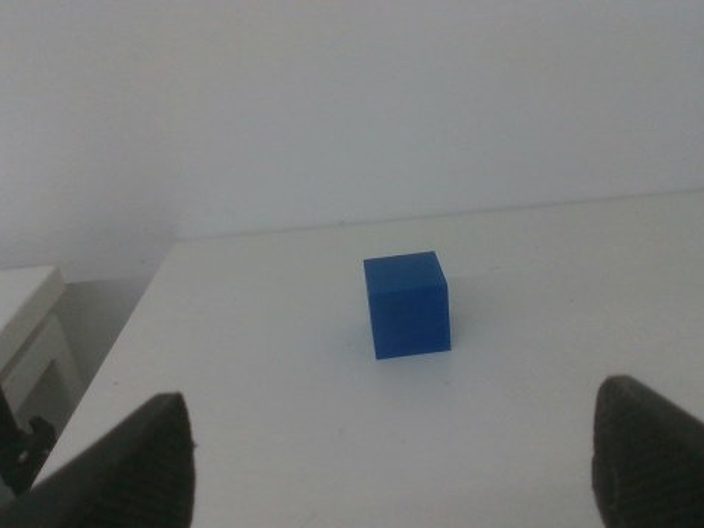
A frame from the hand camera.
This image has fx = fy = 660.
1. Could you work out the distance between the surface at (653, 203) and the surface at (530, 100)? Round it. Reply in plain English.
Straight line: 15 cm.
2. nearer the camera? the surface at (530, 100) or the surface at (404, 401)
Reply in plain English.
The surface at (404, 401) sits closer.
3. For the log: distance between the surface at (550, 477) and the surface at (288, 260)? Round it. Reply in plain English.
approx 32 cm
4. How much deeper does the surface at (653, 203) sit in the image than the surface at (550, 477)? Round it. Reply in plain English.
It's 28 cm farther away.
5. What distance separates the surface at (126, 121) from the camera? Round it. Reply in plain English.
60 cm or so.
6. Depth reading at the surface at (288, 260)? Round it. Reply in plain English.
The depth is 59 cm.
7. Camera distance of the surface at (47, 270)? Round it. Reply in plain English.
About 63 cm from the camera.
